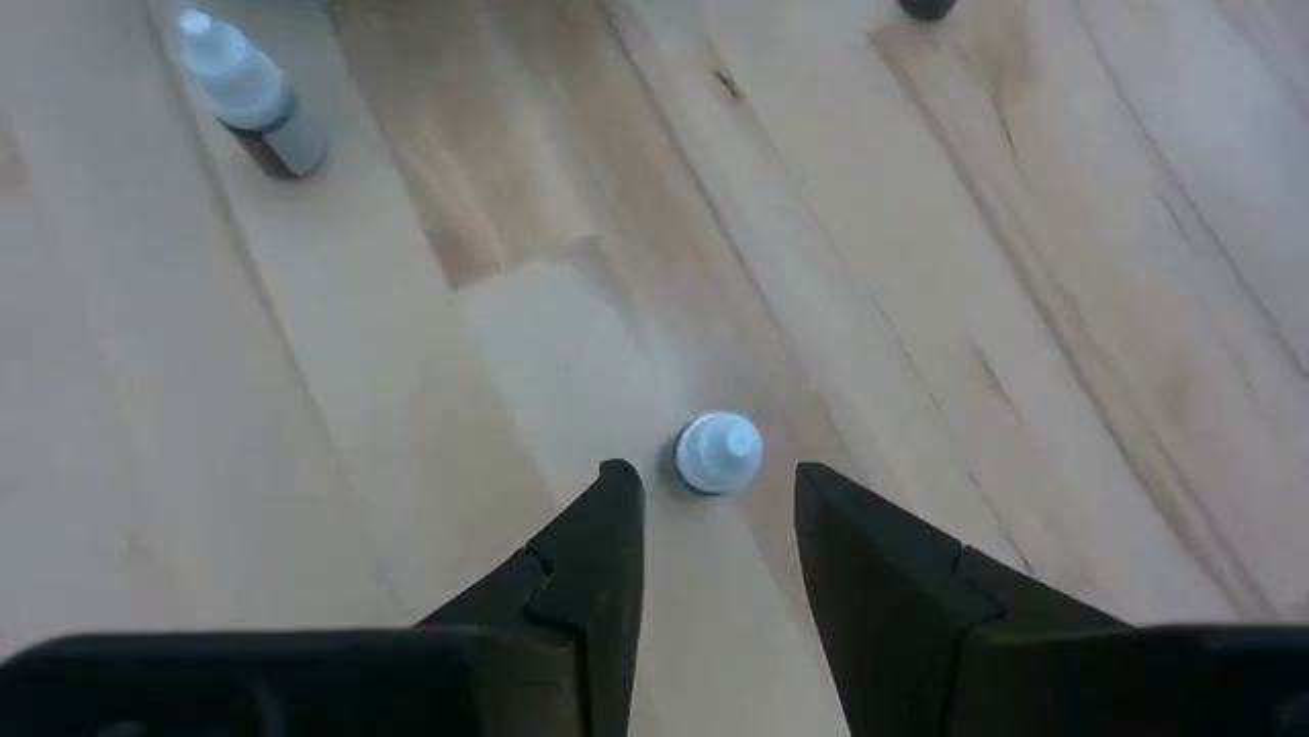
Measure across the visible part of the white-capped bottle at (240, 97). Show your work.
Actual size ≈ 1.8 cm
Edge pixels: (217, 118), (276, 67)
Apparent size = √((276 − 217)² + (118 − 67)²) = 78 px
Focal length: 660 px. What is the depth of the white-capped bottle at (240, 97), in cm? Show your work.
Distance = focal length × actual size / apparent size = 660 × 1.8 / 78 = 15.2 cm
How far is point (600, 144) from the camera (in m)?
0.20
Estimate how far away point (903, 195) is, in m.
0.20
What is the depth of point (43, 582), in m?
0.15
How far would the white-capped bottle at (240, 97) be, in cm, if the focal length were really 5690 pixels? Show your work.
Distance = focal length × actual size / apparent size = 5690 × 1.8 / 78 = 131.3 cm
